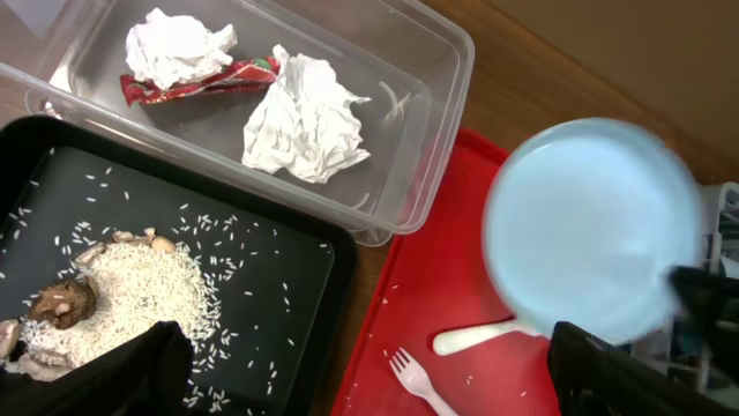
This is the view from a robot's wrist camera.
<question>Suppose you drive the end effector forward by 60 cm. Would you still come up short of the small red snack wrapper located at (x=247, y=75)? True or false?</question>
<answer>False</answer>
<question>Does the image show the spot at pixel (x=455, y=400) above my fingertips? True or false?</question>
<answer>False</answer>
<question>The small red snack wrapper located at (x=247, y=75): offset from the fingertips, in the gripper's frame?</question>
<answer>Left by 10.6 cm, up by 3.4 cm, forward by 27.1 cm</answer>
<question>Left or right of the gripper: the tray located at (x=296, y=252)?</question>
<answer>Left</answer>
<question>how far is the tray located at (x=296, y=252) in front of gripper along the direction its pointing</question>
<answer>22.1 cm</answer>
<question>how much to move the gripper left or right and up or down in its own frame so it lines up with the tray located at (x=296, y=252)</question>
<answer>Left by 6.7 cm, down by 11.5 cm</answer>
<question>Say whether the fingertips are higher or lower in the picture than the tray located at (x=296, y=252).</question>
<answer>Lower</answer>
